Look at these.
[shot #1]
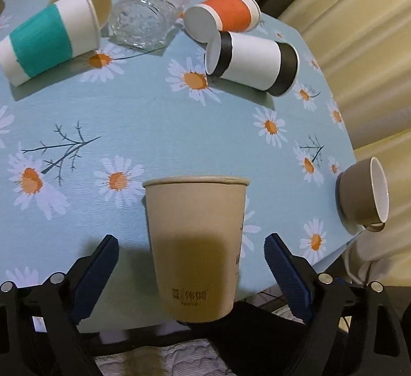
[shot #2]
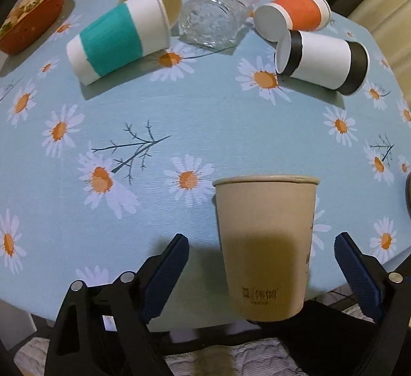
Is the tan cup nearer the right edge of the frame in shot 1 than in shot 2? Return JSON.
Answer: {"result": "no"}
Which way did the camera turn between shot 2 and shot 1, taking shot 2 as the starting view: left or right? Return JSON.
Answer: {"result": "right"}
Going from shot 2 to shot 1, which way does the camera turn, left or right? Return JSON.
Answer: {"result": "right"}
